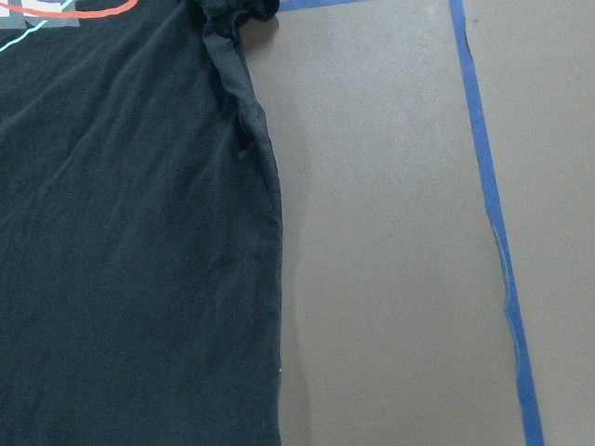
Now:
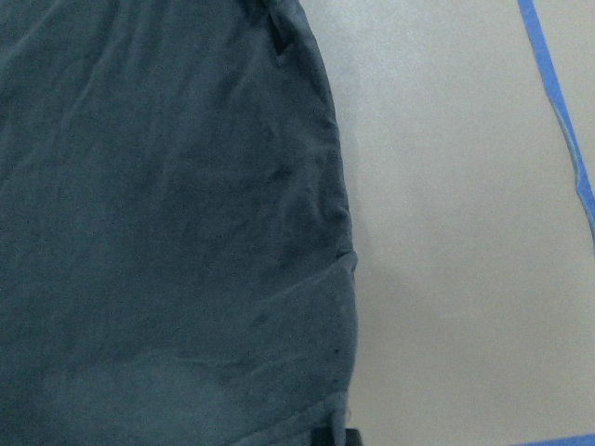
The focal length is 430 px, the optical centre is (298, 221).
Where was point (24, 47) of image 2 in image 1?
[22, 118]
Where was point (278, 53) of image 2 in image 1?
[240, 148]
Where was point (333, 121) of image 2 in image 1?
[277, 219]
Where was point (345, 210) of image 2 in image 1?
[277, 306]
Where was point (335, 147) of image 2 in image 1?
[275, 244]
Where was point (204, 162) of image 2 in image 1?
[157, 242]
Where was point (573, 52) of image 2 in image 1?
[518, 177]
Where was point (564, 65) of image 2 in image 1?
[508, 189]
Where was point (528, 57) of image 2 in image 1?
[474, 177]
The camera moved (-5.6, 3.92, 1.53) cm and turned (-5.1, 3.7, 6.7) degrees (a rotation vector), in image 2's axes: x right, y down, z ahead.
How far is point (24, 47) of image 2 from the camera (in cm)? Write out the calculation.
Match in image 1: (22, 118)
Lens distortion: small
Without the rotation = (22, 118) rotated by (5.1, -3.7, -6.7) degrees = (-39, 108)
Parallax in x = -39 - 24 = -63 px
Pixels from centre = -39 - 298 = -337 px
Depth = (focal length * move right - pixels from centre * move ahead) / parallax = (430 * (-5.6) - (-337) * 1.53) / (-63) = (-2408 - (-515.61)) / (-63) = -1892.39 / (-63) = 30.0 cm
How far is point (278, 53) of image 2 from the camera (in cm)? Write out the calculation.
Match in image 1: (240, 148)
Lens distortion: small
Without the rotation = (240, 148) rotated by (5.1, -3.7, -6.7) degrees = (199, 116)
Parallax in x = 199 - 278 = -79 px
Pixels from centre = 199 - 298 = -99 px
Depth = (focal length * move right - pixels from centre * move ahead) / parallax = (430 * (-5.6) - (-99) * 1.53) / (-79) = (-2408 - (-151.47)) / (-79) = -2256.53 / (-79) = 28.6 cm
